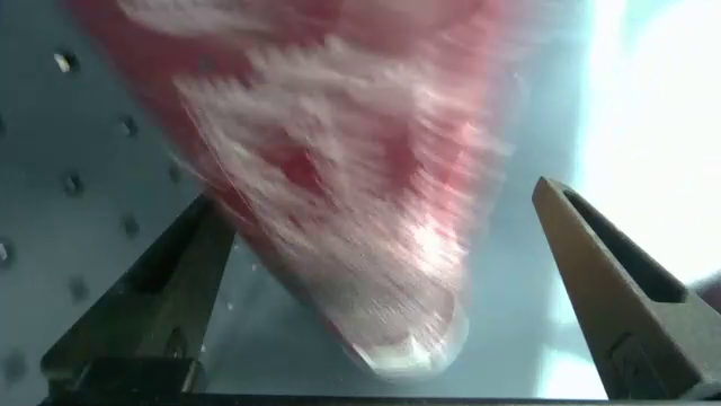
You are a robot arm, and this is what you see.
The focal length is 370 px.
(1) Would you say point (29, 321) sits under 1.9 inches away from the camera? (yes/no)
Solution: no
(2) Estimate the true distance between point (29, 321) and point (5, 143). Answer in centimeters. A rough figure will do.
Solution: A string stretched from point (29, 321) to point (5, 143) would measure 5 centimeters.
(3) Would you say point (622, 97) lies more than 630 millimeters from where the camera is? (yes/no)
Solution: no
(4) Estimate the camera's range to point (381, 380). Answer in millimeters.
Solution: From the viewpoint of this photo, point (381, 380) is 174 millimeters away.
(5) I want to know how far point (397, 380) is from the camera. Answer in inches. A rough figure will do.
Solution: Point (397, 380) sits 7 inches from the camera.
